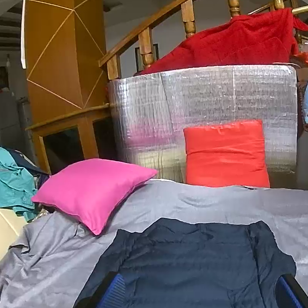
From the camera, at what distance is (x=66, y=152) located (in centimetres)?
131.1

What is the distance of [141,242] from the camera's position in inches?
23.11

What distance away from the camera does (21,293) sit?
0.538 meters

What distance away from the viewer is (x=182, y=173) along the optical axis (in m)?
1.334

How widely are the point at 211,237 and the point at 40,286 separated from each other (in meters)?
0.524

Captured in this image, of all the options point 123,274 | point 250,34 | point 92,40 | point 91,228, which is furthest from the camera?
point 92,40

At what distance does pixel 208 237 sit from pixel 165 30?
4.374m

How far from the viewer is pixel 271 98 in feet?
3.494

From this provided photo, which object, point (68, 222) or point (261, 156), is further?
point (261, 156)

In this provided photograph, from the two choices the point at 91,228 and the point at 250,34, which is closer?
the point at 91,228

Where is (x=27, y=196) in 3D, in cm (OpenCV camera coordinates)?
(-55.4, 14.9, 91.0)

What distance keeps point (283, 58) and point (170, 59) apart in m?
0.571

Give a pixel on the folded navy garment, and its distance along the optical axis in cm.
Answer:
(194, 274), 43.2 cm

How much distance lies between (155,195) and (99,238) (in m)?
0.285

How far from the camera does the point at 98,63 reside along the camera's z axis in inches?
51.99

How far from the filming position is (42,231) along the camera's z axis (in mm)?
812

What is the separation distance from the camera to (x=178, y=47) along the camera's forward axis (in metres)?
1.177

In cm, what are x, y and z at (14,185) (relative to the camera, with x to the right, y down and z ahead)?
(-63.6, 10.1, 93.5)
